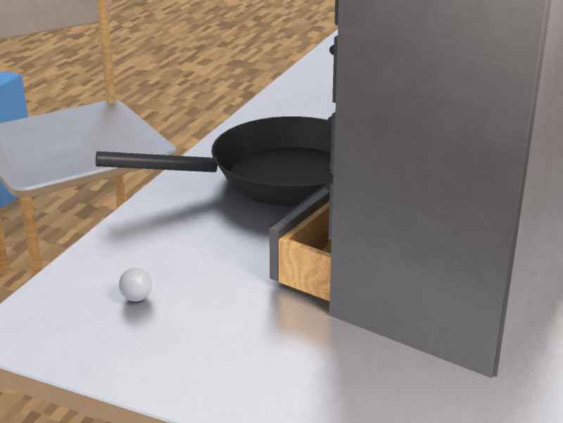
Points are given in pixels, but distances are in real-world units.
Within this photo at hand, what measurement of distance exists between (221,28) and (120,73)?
2.509ft

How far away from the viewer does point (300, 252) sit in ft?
3.532

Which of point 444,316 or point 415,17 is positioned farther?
point 444,316

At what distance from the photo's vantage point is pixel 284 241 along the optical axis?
108.6 centimetres

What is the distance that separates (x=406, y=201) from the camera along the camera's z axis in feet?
3.093

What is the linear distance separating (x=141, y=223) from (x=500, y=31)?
0.617 m

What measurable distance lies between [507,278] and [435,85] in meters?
0.207

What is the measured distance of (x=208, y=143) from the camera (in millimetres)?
1483

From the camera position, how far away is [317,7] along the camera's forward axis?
502.5 cm

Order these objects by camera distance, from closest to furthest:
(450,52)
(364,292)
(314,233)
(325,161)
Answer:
(450,52)
(364,292)
(314,233)
(325,161)

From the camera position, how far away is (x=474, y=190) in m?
0.891

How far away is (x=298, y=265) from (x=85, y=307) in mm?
256

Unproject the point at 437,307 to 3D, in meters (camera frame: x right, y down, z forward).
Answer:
(0.165, 0.102, 0.976)

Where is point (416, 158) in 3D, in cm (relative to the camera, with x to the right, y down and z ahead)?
(13.5, -5.2, 91.4)

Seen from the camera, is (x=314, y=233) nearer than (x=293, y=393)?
No

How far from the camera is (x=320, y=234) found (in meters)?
1.159

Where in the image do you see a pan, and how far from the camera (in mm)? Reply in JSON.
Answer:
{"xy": [255, 158], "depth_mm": 1424}

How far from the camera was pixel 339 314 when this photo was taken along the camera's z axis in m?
1.062
